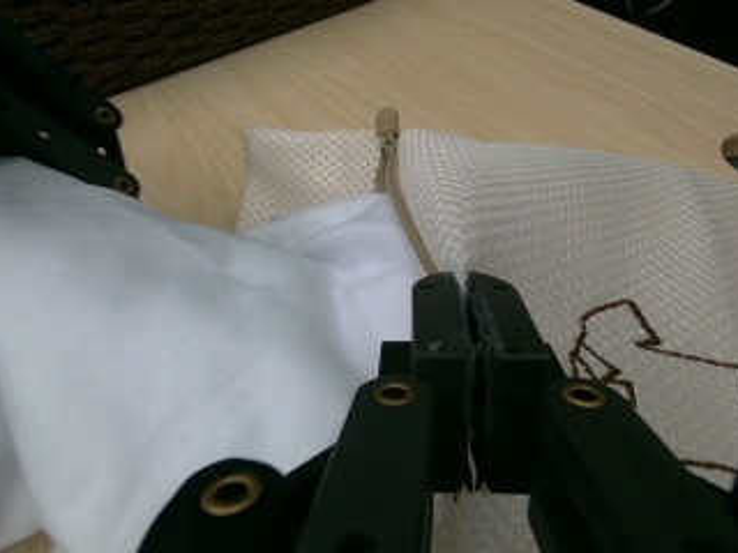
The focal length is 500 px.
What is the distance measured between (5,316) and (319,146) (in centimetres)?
14.7

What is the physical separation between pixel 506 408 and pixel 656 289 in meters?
0.147

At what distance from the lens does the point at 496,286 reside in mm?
99

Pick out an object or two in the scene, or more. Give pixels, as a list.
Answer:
- cream honeycomb-mesh laundry bag [660,243]

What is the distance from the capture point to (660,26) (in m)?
1.388

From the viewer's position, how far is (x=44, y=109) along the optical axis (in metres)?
0.158

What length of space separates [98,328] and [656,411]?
17.1 centimetres

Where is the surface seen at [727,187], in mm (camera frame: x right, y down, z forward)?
(174, -43, 229)

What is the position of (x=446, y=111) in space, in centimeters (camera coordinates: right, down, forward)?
(5.0, -10.6, 32.0)

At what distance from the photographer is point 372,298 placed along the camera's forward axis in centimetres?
14.7

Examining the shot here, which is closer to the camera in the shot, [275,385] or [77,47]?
[275,385]

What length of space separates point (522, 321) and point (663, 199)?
16.5 cm

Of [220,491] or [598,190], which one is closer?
[220,491]

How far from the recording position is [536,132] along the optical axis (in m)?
0.302

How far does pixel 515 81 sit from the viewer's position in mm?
338

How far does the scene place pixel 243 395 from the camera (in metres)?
0.099

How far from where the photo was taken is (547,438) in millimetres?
65

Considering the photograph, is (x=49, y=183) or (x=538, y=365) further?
(x=49, y=183)
